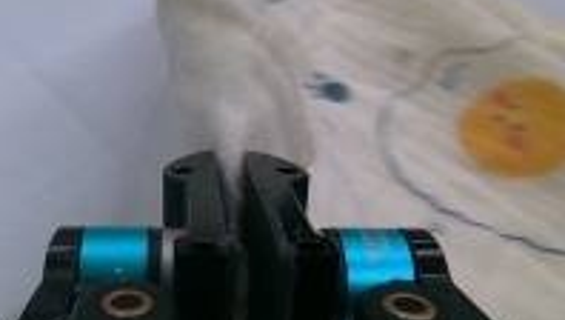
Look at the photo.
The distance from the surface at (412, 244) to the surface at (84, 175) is 0.113 meters.
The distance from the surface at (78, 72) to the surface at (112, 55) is 0.016 meters.
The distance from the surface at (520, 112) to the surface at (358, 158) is 0.064 meters.
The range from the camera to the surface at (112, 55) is 0.209 meters.
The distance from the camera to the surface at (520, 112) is 0.230 meters.
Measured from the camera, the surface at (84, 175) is 0.172 meters away.
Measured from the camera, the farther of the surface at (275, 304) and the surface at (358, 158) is the surface at (358, 158).
